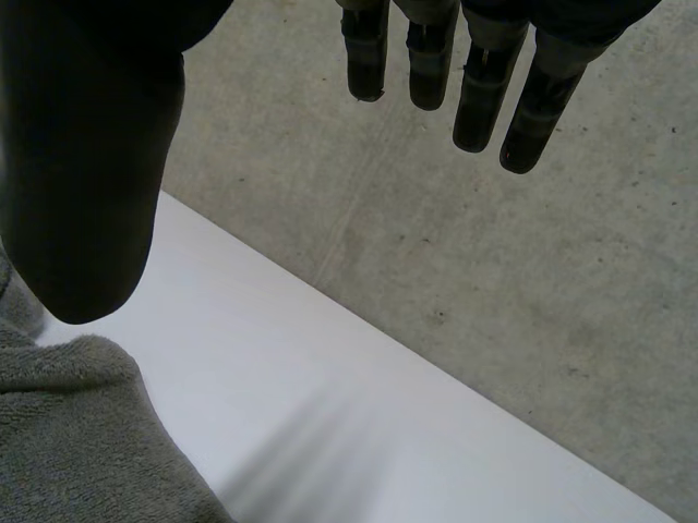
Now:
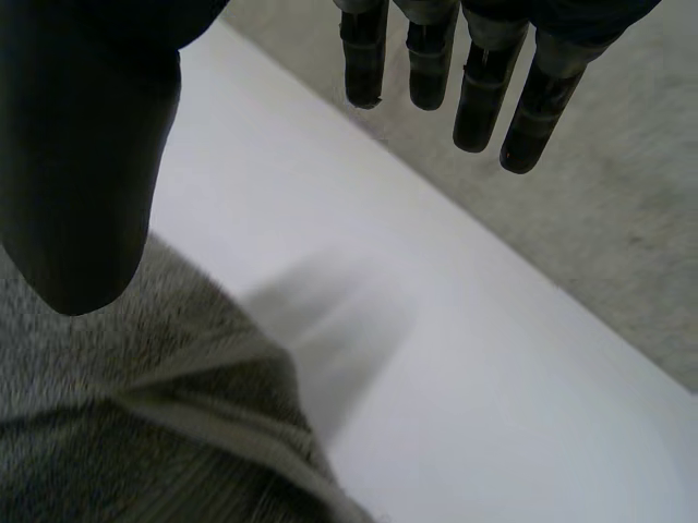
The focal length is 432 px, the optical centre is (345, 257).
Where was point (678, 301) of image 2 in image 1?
[622, 421]
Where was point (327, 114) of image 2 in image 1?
[292, 286]
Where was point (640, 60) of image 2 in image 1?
[538, 229]
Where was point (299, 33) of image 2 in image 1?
[261, 218]
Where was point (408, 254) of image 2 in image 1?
[378, 416]
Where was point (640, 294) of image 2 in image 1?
[589, 418]
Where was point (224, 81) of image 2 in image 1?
[200, 274]
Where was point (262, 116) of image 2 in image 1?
[236, 302]
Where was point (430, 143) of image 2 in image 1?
[384, 301]
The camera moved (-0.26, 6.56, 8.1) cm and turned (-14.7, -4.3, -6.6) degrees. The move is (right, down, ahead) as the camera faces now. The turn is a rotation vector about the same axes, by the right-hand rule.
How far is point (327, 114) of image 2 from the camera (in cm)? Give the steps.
Match in image 1: (292, 286)
Lens distortion: small
Corrected for the turn = (292, 286) rotated by (14.7, 4.3, 6.6) degrees = (328, 170)
Shift in y = 170 - 114 = 56 px
Pixels from centre = 170 - 257 = -87 px
Depth = (focal length * move down - pixels from centre * move ahead) / shift = (432 * 6.56 - (-87) * 8.1) / 56 = (2833.92 - (-704.7)) / 56 = 3538.62 / 56 = 63.2 cm
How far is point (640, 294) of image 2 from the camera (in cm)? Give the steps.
Match in image 1: (589, 418)
Lens distortion: small
Corrected for the turn = (589, 418) rotated by (14.7, 4.3, 6.6) degrees = (601, 332)
Shift in x = 601 - 640 = -39 px
Pixels from centre = 601 - 345 = 256 px
Depth = (focal length * move right - pixels from centre * move ahead) / shift = (432 * (-0.26) - 256 * 8.1) / (-39) = (-112.32 - 2073.6) / (-39) = -2185.92 / (-39) = 56.0 cm
